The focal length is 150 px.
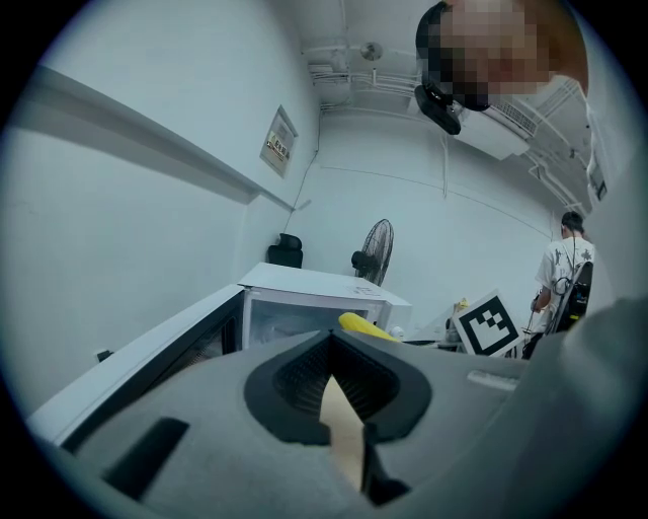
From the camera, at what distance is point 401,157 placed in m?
1.661

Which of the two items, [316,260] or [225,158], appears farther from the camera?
[316,260]

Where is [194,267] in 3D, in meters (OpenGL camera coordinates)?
(-0.891, -0.065, -0.838)

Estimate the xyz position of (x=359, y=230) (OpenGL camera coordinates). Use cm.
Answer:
(38.6, 32.0, -178.2)

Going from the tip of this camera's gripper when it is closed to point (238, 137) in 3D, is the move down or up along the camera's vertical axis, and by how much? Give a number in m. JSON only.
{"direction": "up", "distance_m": 0.815}

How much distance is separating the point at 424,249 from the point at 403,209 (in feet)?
1.805

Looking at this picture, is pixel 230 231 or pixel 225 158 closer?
pixel 225 158

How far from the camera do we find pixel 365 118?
1694mm

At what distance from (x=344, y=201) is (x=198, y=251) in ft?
5.194

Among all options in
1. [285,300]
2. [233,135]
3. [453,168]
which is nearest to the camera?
[285,300]

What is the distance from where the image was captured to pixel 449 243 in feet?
5.229

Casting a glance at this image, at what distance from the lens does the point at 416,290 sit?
1.675 metres

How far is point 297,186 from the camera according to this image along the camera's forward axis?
5.703 ft

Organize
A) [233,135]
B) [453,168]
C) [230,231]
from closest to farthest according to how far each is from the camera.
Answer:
[233,135] → [230,231] → [453,168]

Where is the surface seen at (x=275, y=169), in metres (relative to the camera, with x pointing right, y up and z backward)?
(-0.485, 0.826, -1.283)

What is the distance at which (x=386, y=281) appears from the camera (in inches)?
68.29

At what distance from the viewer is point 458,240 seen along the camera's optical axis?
1571mm

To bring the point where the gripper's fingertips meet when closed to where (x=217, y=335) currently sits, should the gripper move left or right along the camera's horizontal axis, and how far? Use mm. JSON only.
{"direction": "left", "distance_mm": 182}

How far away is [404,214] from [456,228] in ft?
2.357

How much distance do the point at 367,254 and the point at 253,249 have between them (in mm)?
1026

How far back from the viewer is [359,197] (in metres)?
1.775

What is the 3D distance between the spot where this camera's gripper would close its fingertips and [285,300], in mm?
232

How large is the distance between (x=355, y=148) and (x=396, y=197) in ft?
2.794

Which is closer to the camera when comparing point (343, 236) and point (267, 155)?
point (267, 155)

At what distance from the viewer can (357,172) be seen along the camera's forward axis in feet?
5.819

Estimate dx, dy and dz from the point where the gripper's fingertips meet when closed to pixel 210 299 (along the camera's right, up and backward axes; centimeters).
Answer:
(-18.8, -1.1, -8.6)

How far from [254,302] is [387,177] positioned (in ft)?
6.533
